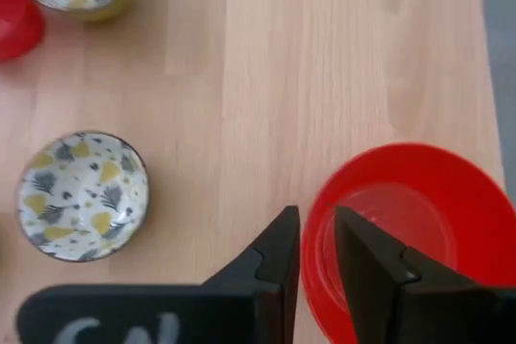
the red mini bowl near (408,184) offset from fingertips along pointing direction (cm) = 8.1
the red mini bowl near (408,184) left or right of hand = right
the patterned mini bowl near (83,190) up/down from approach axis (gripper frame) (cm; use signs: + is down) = 8.0
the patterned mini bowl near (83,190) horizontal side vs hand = left
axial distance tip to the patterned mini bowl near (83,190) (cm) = 21.2
